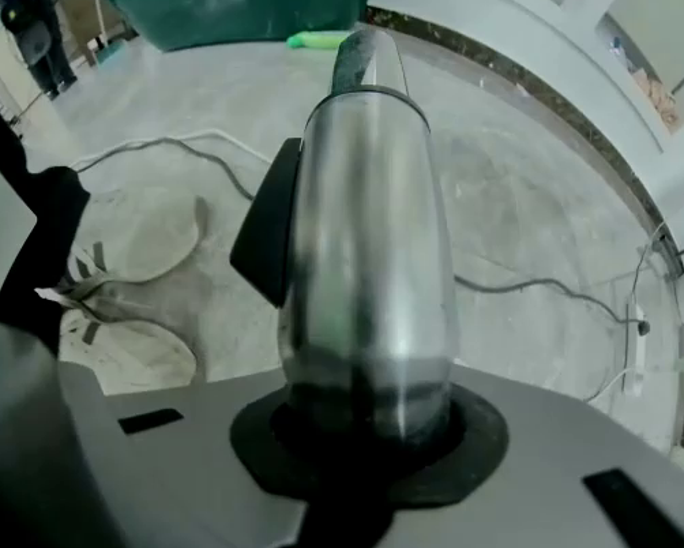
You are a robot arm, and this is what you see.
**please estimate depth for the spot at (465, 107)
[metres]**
Somewhere near 0.363 m.

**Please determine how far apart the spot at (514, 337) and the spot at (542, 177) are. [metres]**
About 0.405 m.

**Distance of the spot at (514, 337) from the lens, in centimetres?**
Depth: 21.3 cm.

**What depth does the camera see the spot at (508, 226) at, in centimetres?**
Looks like 26.1 cm.

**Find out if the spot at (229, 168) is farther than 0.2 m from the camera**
yes

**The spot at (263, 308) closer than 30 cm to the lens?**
yes

